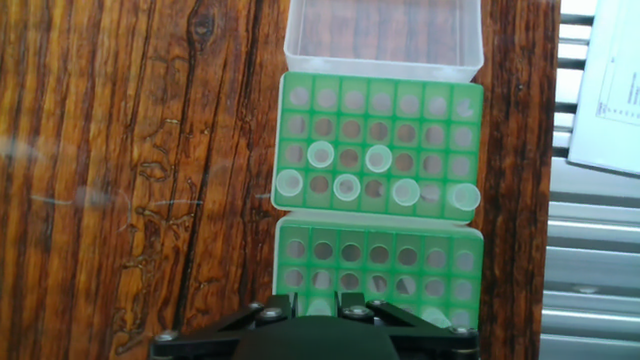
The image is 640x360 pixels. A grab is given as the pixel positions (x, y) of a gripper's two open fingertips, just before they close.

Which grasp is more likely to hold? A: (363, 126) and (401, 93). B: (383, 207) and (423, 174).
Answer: B

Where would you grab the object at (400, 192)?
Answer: [[376, 227], [430, 156]]

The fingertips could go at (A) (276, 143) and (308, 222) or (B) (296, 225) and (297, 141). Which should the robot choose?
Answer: A

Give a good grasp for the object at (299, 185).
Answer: [[270, 149], [311, 217]]

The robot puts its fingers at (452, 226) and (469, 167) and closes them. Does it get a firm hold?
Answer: Yes

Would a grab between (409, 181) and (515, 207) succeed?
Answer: No

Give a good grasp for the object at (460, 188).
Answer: [[460, 166], [461, 229]]

